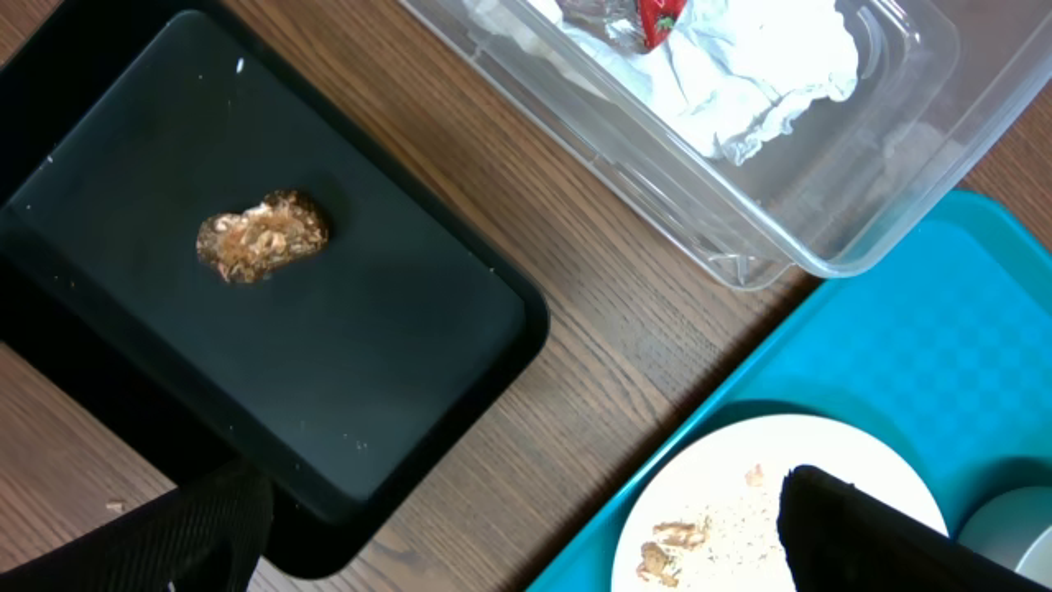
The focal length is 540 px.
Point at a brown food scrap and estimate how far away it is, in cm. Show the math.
Position in the image: (253, 240)
Edge pixels: (202, 261), (319, 214)
Size in pixels = √((319 − 202)² + (261 − 214)²) = 126 px
Physical size ≈ 6.6 cm
Depth = focal length × physical size / size in pixels = 540 × 6.6 / 126 = 28.3 cm
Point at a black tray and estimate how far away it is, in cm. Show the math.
Position in the image: (326, 370)
Edge pixels: (91, 410), (349, 122)
Size in pixels = √((349 − 91)² + (410 − 122)²) = 387 px
Physical size ≈ 19.2 cm
Depth = focal length × physical size / size in pixels = 540 × 19.2 / 387 = 26.8 cm
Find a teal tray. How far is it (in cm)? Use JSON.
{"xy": [908, 354], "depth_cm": 31.0}
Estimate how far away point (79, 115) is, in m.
0.285
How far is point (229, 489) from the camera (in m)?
0.083
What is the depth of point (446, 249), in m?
0.297
